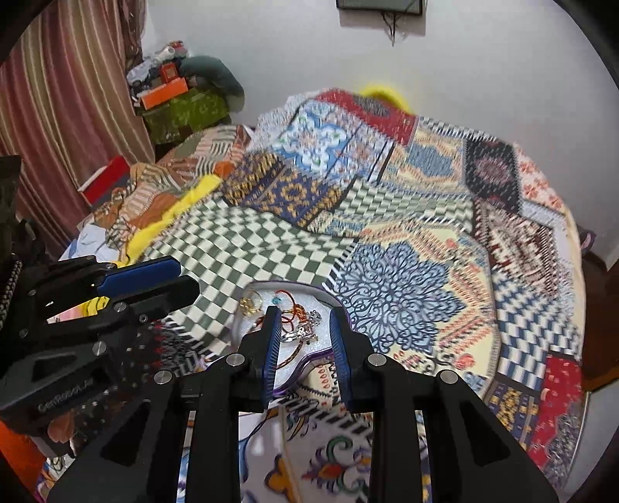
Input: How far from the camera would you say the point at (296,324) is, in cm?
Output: 19.3
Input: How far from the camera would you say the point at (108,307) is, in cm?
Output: 8.5
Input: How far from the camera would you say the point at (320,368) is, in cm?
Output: 18.7
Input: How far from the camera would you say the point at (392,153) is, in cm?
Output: 44.6
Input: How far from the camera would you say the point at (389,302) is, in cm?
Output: 20.7
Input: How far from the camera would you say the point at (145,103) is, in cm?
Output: 94.9
